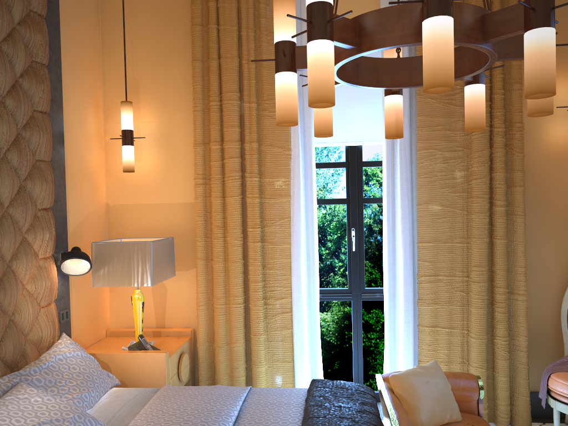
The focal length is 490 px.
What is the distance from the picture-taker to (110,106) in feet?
13.0

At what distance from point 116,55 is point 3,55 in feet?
4.63

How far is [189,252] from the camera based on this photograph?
3.93 metres

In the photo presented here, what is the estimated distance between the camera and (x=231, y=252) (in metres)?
3.67

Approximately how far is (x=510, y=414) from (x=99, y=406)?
2.80 meters

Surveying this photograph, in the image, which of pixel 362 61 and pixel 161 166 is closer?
pixel 362 61

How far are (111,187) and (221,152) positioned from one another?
100cm

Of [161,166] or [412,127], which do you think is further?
[161,166]

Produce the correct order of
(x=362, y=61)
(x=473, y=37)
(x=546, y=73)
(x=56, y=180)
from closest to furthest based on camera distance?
(x=546, y=73), (x=473, y=37), (x=362, y=61), (x=56, y=180)

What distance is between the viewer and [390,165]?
3673mm

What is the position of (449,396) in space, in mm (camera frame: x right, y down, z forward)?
(924, 969, 2754)

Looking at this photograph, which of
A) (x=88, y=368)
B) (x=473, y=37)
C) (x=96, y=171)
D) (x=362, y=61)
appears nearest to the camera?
(x=473, y=37)

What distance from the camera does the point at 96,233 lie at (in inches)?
150

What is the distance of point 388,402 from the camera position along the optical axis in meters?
2.50

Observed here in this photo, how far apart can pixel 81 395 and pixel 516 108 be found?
11.0 feet

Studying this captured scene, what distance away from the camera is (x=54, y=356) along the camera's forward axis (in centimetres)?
277

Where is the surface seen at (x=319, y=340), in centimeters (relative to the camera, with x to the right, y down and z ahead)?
(27, 90, 377)

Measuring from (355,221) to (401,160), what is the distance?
2.22 ft

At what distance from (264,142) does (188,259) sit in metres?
1.11

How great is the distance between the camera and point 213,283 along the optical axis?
3.73 m

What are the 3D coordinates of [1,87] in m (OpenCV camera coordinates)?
(-1.49, -0.71, 2.59)

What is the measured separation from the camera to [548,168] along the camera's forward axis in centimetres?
366
